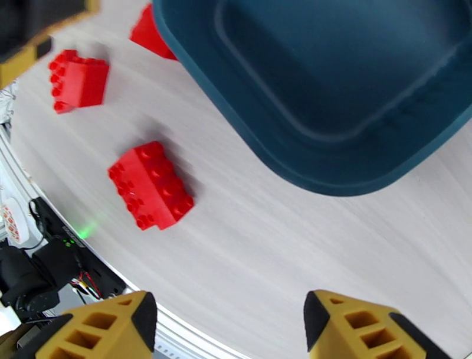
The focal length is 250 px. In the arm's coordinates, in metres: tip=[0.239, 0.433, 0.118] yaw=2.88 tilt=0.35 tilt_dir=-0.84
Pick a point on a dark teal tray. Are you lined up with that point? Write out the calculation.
Dark teal tray: pixel (343, 92)
Spot straight below the gripper: (277, 210)
Gap right in the picture ≈ 0.043 m
Gap up in the picture ≈ 0.087 m
Picture right, in the arm's axes = (cos(yaw), sin(yaw)) = (cos(2.88), sin(2.88)) = (-0.966, 0.259)
Picture up, in the arm's axes = (-sin(yaw), cos(yaw)) = (-0.259, -0.966)
Move = gap right × picture right + gap up × picture up = 0.043 × (-0.966, 0.259) + 0.087 × (-0.259, -0.966) = (-0.064, -0.073) m
Goal = tip + move = (0.239, 0.433) + (-0.064, -0.073) = (0.175, 0.360) m
Distance to move = √((-0.064)² + (-0.073)²) = 0.097 m
Lined up (within 0.02 m)? 0.097 ≥ 0.02, so no
